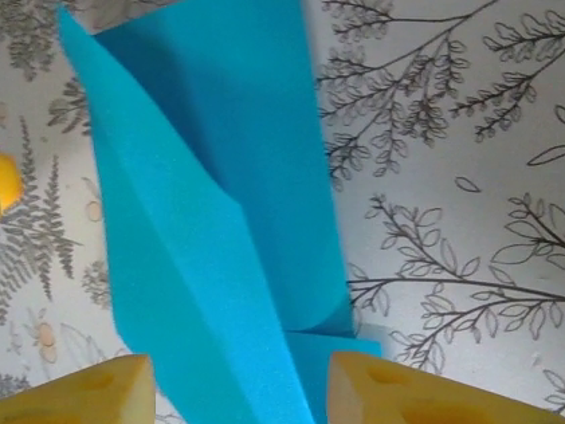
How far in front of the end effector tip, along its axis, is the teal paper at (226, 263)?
About 5.8 cm along the axis.
